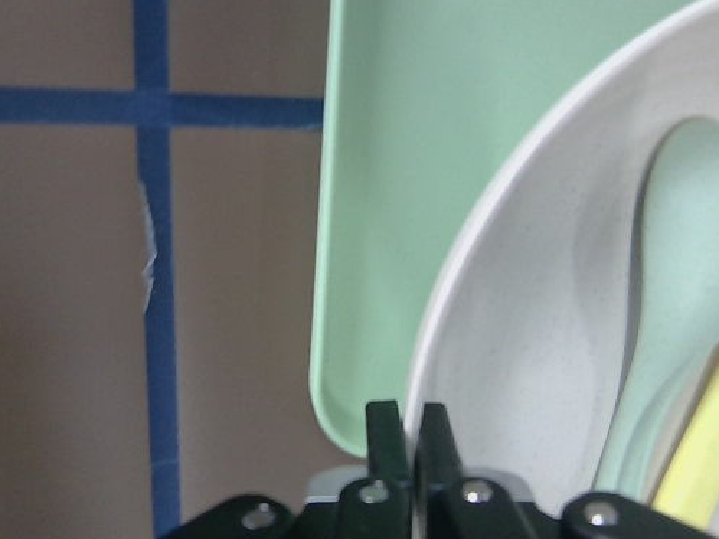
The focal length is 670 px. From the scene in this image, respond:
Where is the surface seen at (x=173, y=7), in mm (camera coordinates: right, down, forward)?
(-56, -79, 204)

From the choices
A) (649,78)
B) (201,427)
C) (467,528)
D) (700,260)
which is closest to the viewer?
(467,528)

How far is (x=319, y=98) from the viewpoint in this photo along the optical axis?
0.227 metres

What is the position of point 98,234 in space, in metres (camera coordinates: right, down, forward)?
(-0.082, -0.011, 0.213)

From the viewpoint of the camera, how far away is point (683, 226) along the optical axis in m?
0.186

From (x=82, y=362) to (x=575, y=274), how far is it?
0.157 meters

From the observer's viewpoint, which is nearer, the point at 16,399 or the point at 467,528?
the point at 467,528

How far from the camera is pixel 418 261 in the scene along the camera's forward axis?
25.9 centimetres

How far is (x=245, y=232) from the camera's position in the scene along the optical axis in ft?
0.757

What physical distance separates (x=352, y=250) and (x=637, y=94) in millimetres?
112

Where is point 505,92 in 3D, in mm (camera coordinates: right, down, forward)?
(53, -65, 248)

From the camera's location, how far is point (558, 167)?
0.554ft

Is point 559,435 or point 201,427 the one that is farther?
point 201,427

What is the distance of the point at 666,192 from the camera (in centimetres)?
18.3

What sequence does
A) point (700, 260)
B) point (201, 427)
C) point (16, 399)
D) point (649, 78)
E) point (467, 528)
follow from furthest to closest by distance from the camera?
point (201, 427), point (16, 399), point (700, 260), point (649, 78), point (467, 528)

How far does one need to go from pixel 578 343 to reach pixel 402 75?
0.109m

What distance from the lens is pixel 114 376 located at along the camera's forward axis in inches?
8.92

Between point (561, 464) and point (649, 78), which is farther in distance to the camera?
point (561, 464)

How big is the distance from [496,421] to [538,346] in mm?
24

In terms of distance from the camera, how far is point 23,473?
223 millimetres

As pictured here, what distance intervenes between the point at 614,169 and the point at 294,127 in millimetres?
103

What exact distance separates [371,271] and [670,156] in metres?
0.111

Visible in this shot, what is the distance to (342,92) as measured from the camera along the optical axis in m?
0.229
